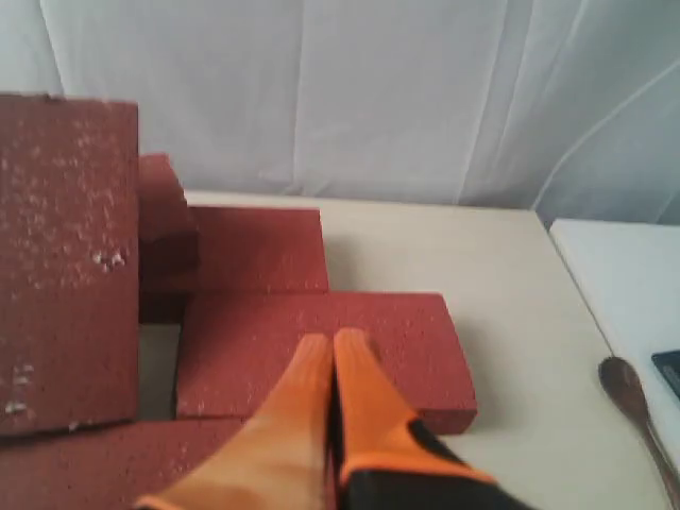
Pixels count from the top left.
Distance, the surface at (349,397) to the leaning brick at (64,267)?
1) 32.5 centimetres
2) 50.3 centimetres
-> 1
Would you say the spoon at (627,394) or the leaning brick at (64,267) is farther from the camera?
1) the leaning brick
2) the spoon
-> 2
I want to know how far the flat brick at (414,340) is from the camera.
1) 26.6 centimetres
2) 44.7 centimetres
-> 2
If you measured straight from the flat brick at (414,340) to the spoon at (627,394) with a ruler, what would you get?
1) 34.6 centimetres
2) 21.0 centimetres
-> 2
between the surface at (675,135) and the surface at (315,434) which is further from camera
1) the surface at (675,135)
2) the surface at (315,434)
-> 1
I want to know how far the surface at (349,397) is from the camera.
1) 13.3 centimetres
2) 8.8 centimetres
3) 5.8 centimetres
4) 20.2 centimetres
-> 2
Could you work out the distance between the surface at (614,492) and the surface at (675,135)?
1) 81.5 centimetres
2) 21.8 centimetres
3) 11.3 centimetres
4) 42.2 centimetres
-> 4
